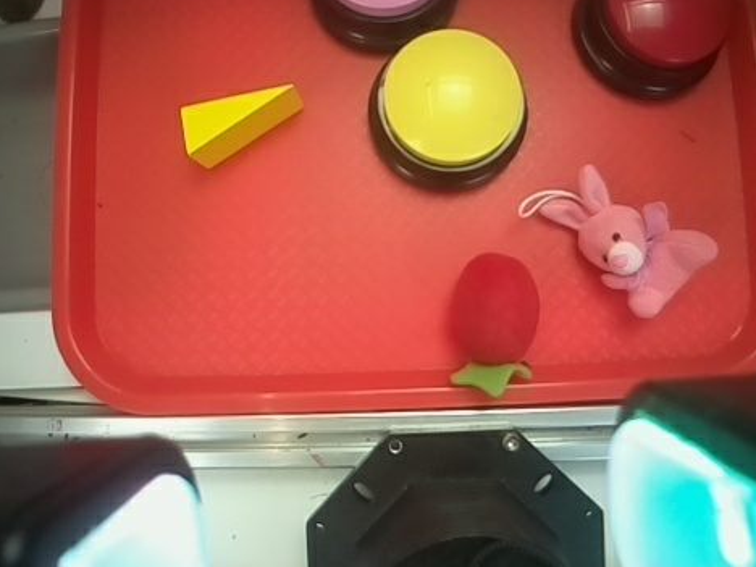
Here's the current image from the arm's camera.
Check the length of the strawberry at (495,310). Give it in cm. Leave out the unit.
7
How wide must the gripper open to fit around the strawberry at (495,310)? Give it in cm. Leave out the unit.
4
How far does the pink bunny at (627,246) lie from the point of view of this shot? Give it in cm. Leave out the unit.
26
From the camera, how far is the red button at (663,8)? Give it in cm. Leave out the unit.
27
